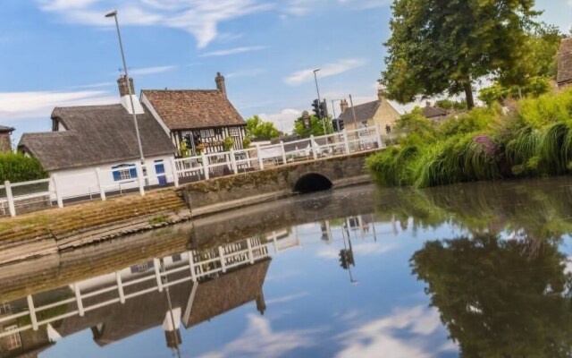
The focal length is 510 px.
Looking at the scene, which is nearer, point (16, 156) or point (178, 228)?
point (178, 228)

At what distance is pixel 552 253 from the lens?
4.68 metres

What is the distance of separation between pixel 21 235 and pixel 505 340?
14.1 meters

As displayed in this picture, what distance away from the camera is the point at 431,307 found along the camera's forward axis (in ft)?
13.2

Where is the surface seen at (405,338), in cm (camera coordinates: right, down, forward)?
(82, 110, 349)

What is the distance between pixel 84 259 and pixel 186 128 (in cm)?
2683

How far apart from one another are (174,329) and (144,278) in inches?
119

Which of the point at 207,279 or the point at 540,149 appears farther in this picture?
the point at 540,149

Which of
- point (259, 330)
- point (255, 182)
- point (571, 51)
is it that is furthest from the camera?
point (571, 51)

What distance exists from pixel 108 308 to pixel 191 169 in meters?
14.5

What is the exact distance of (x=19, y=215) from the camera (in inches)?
645

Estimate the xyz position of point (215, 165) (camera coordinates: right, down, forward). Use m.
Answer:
(-2.96, -0.58, 21.45)

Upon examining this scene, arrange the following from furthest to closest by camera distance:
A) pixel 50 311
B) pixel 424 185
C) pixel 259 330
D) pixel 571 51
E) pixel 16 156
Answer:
pixel 571 51
pixel 16 156
pixel 424 185
pixel 50 311
pixel 259 330

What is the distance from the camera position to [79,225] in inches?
606

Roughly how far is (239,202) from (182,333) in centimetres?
1597

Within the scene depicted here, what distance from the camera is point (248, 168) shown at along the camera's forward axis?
26.6 metres

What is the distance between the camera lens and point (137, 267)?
8883 millimetres

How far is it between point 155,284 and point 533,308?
4937 mm

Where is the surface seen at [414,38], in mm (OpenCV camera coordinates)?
(5518, -6017, 21875)

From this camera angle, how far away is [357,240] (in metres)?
7.59

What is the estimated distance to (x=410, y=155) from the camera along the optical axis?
16094mm

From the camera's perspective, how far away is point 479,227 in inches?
258
